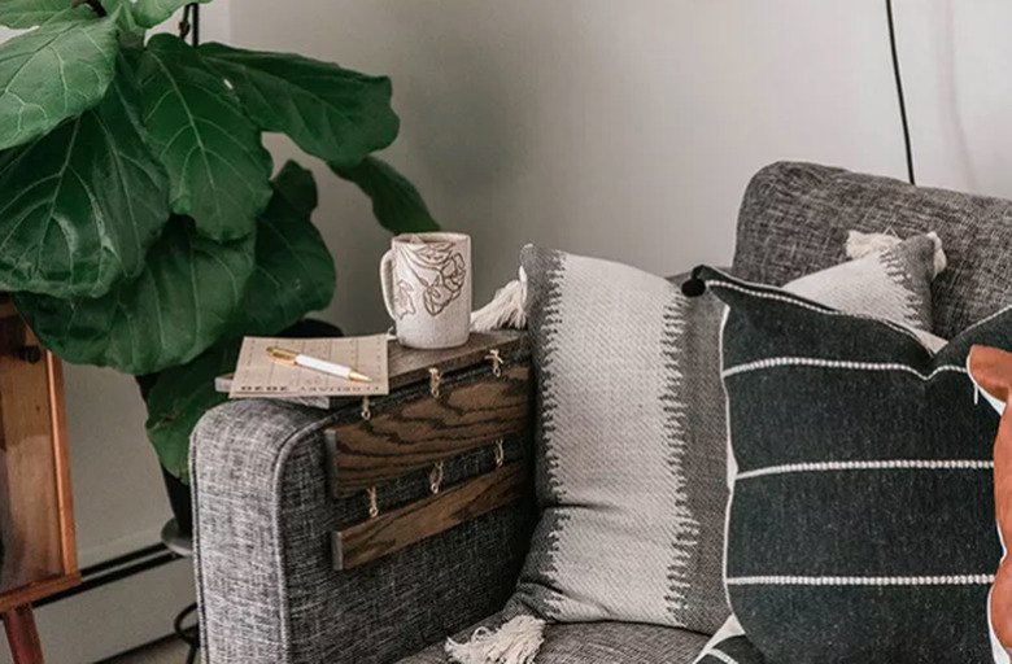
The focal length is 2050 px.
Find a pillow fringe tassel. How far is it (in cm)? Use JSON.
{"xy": [504, 308], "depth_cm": 217.3}
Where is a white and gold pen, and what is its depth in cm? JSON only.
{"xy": [315, 365], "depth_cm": 199.9}
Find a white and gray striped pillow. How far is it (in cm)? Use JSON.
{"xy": [650, 431], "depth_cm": 207.6}
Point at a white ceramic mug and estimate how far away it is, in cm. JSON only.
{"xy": [428, 288], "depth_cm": 207.8}
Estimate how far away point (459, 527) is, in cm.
210.4
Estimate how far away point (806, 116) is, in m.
2.54
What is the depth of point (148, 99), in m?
2.39
